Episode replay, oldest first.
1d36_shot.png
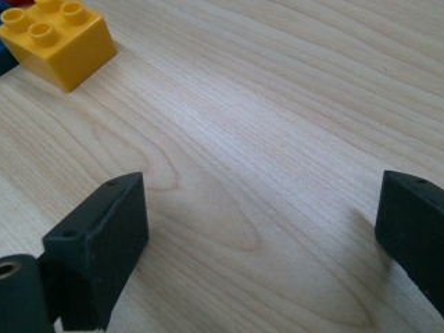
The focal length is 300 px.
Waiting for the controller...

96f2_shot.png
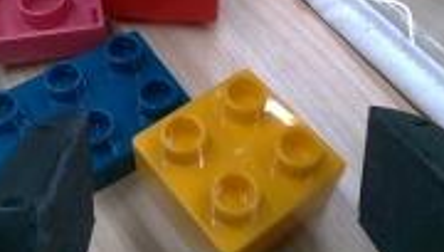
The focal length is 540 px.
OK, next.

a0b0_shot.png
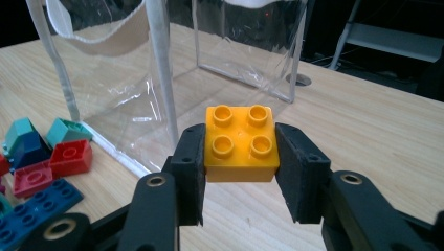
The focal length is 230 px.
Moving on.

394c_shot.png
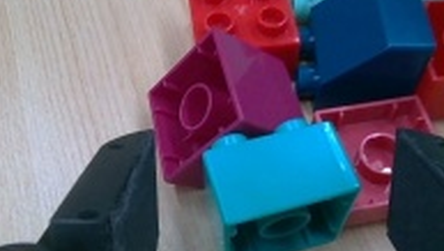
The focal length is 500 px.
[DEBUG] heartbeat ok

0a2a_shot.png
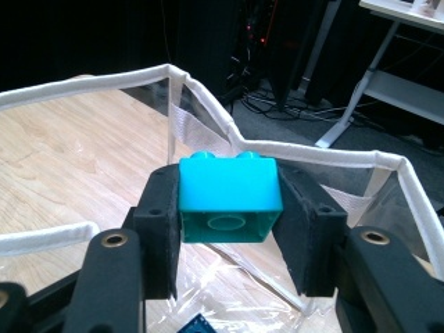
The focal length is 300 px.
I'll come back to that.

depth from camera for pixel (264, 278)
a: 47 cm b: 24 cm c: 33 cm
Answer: c
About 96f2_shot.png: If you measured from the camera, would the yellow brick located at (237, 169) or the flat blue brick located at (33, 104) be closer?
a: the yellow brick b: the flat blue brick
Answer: a
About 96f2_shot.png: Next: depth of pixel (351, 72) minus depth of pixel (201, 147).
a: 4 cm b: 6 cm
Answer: a
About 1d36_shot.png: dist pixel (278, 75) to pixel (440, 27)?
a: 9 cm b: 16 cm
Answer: a
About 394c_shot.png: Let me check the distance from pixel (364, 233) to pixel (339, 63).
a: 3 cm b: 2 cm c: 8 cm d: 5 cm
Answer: d
